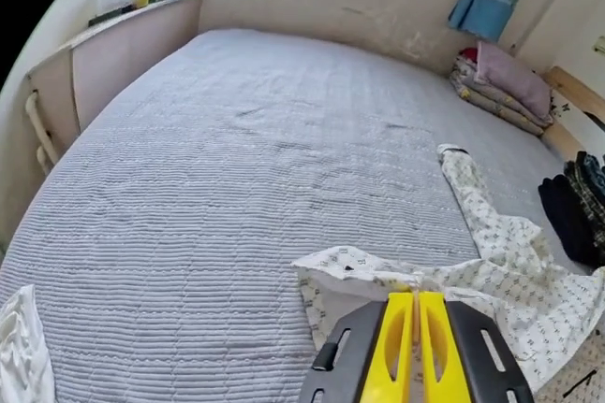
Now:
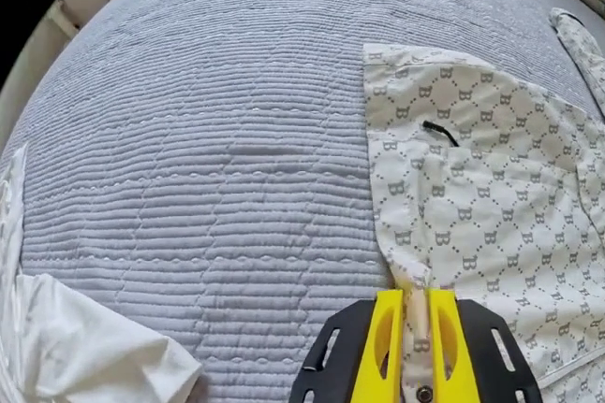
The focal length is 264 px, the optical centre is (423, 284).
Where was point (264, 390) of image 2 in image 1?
out of view
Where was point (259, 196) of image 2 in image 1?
[251, 375]
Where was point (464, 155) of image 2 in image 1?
hidden
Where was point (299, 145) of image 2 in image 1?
[267, 339]
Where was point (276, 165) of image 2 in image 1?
[257, 354]
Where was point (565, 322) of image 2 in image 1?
out of view
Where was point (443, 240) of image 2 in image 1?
hidden
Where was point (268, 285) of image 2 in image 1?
out of view
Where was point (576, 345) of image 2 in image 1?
out of view
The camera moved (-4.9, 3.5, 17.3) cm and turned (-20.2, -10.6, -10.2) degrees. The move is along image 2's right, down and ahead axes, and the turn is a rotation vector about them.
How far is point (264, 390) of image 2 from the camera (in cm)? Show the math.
Same point in image 1: out of view, so can't triangulate
Depth: about 15.2 cm
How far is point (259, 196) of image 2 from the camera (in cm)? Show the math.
Same point in image 1: (251, 375)
Lens distortion: too large to triangulate
Depth: about 17.0 cm
